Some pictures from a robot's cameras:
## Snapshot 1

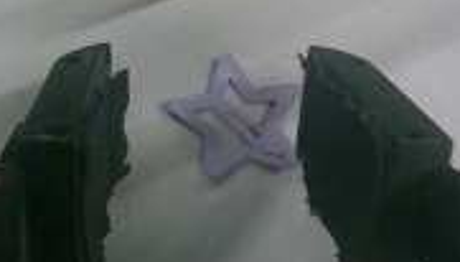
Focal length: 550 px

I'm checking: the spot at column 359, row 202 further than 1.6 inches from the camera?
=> yes
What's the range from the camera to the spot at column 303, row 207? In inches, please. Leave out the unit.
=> 4.7
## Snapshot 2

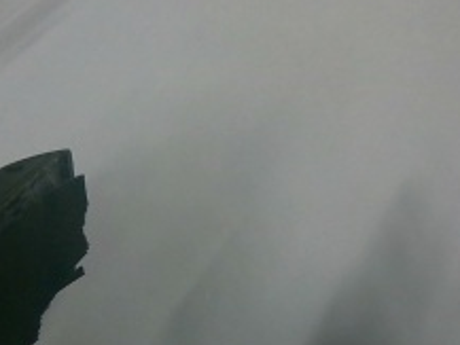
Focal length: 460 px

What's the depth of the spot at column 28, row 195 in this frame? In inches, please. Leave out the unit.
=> 2.9
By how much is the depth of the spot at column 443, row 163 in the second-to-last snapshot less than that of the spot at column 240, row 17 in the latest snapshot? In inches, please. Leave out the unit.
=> 4.1
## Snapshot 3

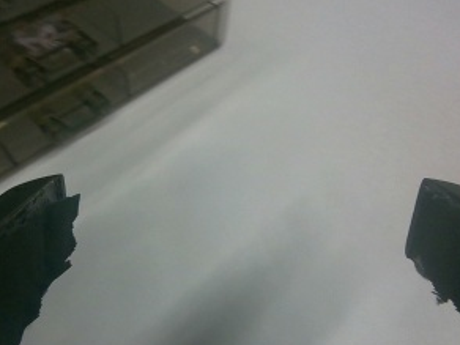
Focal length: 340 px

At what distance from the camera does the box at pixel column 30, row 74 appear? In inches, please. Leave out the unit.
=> 5.4
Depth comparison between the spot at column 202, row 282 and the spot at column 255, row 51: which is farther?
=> spot at column 255, row 51
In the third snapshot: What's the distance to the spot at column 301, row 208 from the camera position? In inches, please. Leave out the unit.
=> 7.0
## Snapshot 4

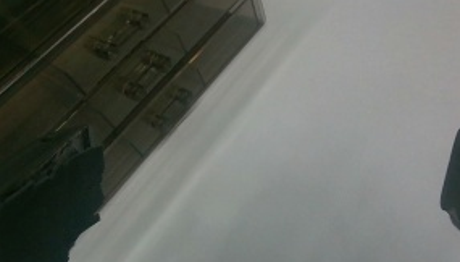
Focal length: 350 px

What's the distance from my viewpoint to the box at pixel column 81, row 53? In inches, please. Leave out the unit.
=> 7.3
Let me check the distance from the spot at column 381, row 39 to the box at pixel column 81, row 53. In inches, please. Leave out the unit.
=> 8.0
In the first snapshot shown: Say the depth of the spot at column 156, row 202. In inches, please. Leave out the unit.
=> 4.4
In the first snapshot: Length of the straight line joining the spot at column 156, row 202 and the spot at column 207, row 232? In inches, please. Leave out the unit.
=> 0.5
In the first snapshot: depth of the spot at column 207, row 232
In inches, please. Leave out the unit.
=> 4.5
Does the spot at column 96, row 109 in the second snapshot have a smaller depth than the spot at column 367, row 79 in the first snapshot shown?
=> no
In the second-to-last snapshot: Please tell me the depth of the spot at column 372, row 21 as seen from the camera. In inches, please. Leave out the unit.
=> 10.9
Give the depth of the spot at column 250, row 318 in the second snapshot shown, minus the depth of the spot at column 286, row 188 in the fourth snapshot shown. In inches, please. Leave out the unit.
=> -3.1
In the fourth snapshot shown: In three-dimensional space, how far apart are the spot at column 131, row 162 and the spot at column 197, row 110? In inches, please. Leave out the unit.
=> 2.4
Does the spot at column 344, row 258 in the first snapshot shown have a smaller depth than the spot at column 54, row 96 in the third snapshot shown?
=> yes
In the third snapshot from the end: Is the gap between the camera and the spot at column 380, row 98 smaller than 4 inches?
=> no
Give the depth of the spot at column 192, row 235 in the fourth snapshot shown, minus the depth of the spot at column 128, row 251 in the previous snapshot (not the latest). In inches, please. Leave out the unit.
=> 2.2
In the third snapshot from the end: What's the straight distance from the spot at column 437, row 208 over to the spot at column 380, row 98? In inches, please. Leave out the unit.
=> 1.8
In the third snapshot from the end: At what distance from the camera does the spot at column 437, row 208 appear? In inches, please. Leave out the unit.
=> 5.7
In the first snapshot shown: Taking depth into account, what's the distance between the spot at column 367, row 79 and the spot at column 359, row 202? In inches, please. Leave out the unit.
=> 0.8
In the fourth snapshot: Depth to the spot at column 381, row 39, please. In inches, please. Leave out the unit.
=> 9.9
